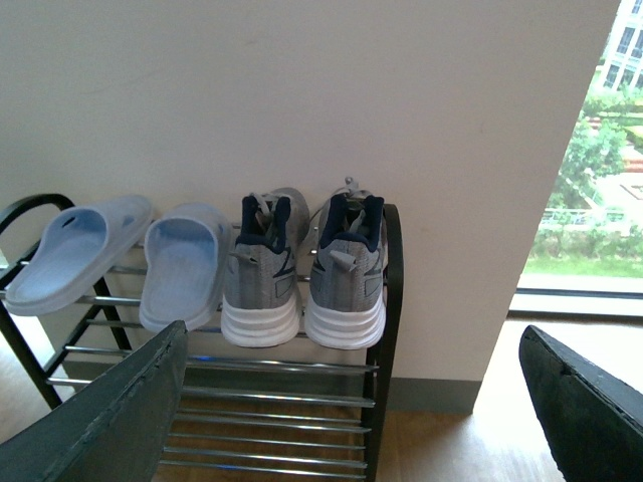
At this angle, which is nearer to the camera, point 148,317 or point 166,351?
point 166,351

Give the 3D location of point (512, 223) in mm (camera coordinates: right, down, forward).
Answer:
(279, -33, 581)

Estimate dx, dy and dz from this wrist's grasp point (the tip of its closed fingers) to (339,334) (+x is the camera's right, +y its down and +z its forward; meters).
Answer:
(0.009, 0.064, 0.290)

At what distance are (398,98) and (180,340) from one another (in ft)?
1.530

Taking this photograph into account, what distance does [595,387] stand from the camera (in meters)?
0.075

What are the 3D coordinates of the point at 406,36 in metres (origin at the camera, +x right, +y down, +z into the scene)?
(0.097, -0.240, 0.455)

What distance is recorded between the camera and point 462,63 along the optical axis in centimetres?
46.7

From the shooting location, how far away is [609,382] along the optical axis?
0.077 meters

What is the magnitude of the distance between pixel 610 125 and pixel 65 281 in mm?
1075

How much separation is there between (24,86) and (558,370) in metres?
0.650

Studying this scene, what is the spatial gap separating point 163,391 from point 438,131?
498 millimetres

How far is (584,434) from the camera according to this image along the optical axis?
78mm

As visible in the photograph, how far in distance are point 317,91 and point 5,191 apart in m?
0.492

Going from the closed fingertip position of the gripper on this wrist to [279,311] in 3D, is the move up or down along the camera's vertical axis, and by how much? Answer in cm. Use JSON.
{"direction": "down", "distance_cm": 4.4}

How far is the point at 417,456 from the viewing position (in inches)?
32.02

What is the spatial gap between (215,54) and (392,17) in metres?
0.210

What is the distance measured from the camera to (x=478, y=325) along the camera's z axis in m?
0.698

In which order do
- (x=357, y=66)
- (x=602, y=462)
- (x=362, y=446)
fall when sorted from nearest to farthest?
(x=602, y=462) < (x=357, y=66) < (x=362, y=446)

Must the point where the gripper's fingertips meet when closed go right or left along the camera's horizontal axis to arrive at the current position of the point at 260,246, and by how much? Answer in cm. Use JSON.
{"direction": "left", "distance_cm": 6.5}

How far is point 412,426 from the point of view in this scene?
871 mm

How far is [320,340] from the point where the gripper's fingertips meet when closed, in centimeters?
30.8

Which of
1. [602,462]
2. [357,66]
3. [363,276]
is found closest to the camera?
[602,462]

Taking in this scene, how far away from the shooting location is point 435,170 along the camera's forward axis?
54.1cm

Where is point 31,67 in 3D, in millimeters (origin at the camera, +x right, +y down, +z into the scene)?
(-363, -223, 496)

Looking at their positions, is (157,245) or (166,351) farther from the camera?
(157,245)

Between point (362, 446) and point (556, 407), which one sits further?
point (362, 446)

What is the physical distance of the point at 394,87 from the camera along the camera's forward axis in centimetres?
48.6
